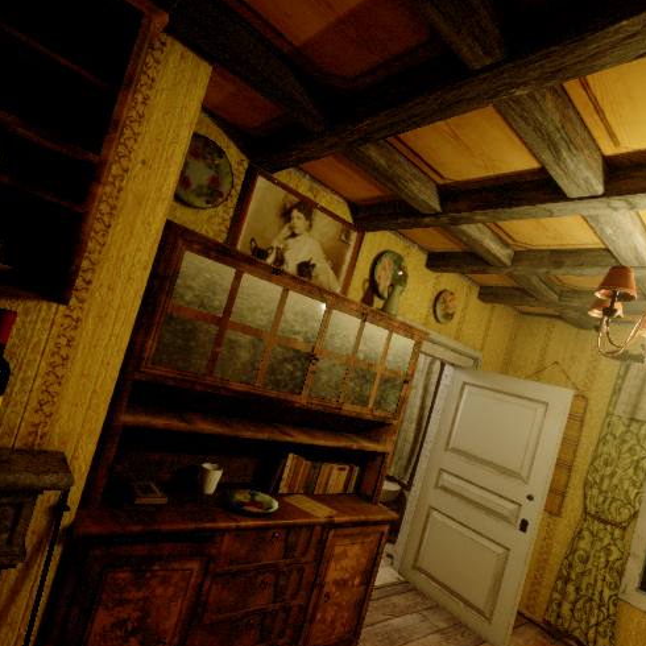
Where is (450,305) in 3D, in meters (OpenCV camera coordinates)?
(1.17, -0.15, 3.77)

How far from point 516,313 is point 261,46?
378 cm

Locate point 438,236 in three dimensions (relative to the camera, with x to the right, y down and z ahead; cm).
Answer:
(86, -63, 311)

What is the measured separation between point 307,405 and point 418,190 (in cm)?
132

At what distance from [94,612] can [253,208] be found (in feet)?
6.83

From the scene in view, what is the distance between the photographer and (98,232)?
1621mm

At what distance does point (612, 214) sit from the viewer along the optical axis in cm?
185

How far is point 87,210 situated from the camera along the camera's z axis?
1.33m

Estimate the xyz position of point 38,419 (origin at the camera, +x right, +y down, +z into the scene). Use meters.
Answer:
(-1.00, 0.35, 1.56)

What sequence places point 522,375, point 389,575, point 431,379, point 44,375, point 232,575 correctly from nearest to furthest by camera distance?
1. point 44,375
2. point 232,575
3. point 389,575
4. point 522,375
5. point 431,379

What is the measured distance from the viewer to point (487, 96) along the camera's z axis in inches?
55.2

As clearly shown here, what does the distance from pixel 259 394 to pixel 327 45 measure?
4.95ft

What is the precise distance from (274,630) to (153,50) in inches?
109

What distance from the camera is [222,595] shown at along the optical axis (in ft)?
6.62

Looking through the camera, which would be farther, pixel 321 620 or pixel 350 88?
pixel 321 620

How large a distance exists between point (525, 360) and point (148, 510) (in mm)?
3877

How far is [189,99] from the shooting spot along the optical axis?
1766mm

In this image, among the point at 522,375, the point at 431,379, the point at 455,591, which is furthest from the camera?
the point at 431,379

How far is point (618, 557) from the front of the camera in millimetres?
3174

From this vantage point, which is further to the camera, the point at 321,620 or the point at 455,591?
the point at 455,591

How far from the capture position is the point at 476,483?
11.5 feet

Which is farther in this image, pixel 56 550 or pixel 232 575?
pixel 232 575

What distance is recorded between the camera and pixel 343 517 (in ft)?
7.95
